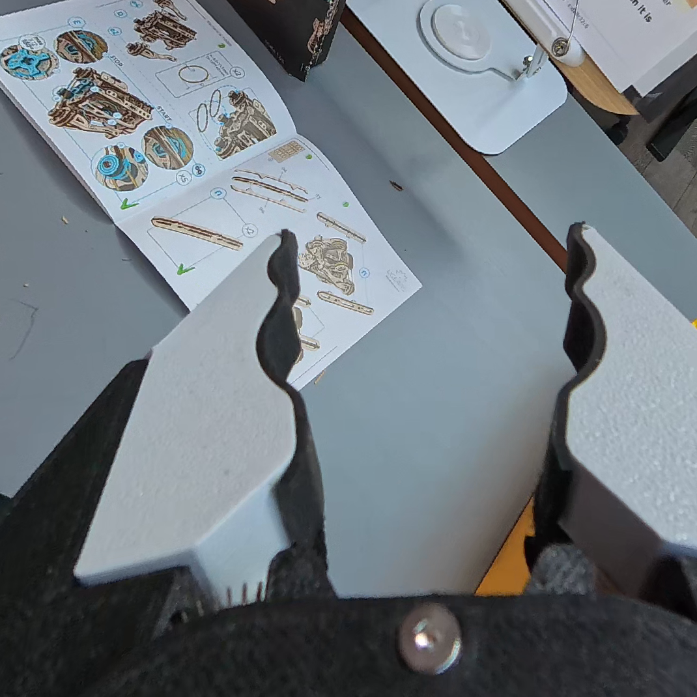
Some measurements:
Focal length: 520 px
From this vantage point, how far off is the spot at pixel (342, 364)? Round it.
Looks like 36 cm.

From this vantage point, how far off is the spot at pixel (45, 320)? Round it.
Looks like 32 cm.

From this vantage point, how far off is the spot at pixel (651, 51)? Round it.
Looks like 28 cm.

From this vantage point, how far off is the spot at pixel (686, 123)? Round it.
Looks like 159 cm.

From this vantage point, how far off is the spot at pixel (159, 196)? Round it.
Looks like 35 cm.

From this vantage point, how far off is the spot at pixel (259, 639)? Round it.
Looks like 6 cm.

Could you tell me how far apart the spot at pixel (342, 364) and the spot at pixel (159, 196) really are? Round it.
Roughly 16 cm in a straight line.

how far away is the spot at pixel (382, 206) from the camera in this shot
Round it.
I'd estimate 40 cm.

